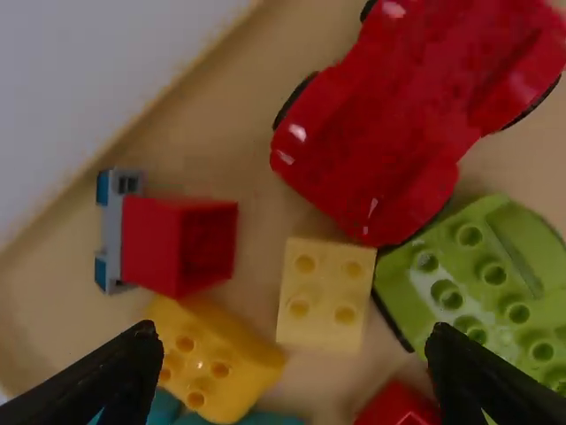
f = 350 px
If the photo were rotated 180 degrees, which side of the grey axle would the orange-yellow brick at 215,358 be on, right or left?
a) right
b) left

b

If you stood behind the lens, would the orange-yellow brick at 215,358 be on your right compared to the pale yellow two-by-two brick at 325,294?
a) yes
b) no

b

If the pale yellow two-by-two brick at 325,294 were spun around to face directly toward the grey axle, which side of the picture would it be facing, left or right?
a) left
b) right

a

